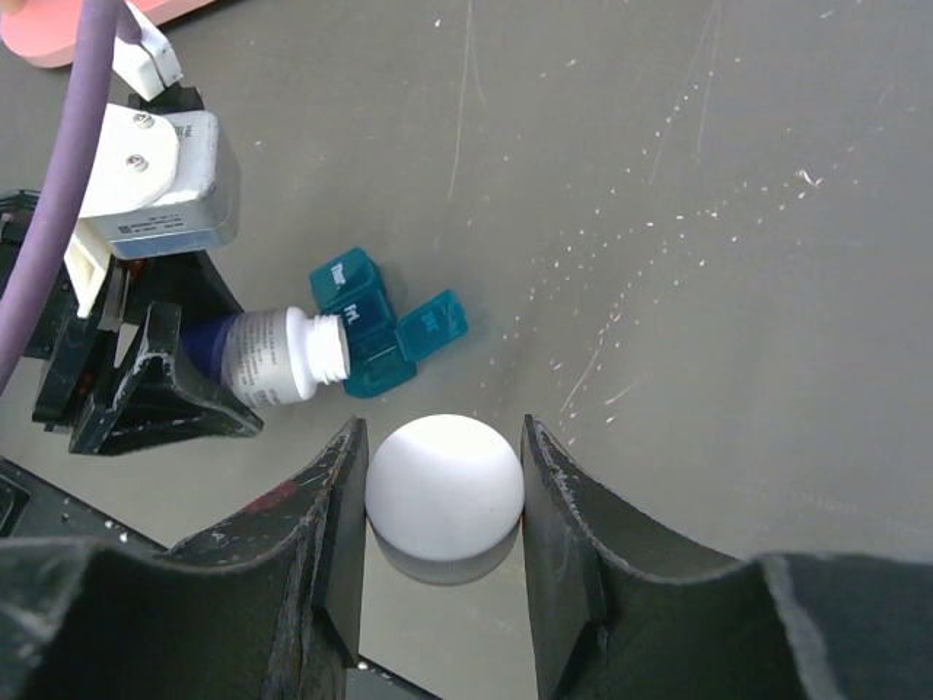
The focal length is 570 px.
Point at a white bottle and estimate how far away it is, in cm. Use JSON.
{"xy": [270, 356], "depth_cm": 28.1}
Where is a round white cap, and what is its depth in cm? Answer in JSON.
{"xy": [445, 487], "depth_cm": 13.2}
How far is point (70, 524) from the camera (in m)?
0.382
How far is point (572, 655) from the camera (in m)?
0.075
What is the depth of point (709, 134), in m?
0.323
